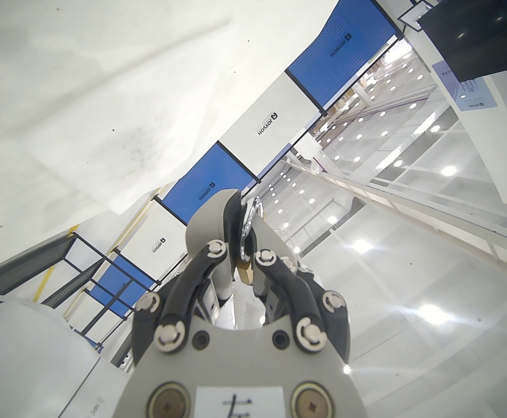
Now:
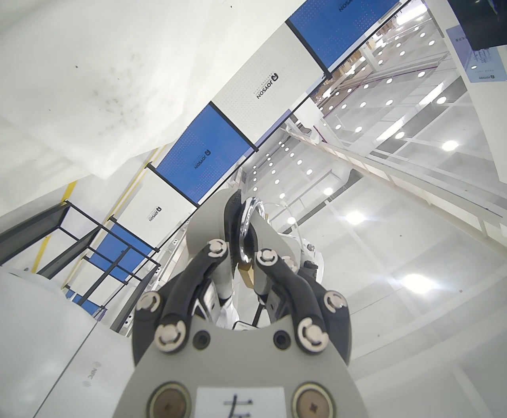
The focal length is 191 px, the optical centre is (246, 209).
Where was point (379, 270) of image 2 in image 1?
[392, 301]
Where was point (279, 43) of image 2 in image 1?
[278, 88]
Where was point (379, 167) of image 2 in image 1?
[381, 195]
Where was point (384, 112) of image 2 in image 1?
[380, 142]
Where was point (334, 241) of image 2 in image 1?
[342, 271]
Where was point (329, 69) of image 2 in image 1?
[324, 107]
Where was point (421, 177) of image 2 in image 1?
[424, 202]
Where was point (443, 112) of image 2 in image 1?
[438, 139]
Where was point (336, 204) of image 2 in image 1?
[341, 232]
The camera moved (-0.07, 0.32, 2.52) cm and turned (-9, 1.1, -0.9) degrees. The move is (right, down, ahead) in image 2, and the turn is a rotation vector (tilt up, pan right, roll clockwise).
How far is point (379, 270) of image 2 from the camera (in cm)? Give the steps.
Match in image 1: (392, 301)
Lens distortion: too large to triangulate
Depth by eye ≈ 695.4 cm
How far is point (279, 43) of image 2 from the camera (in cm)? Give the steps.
Match in image 1: (278, 88)
Lens distortion: too large to triangulate
Depth by eye ≈ 234.8 cm
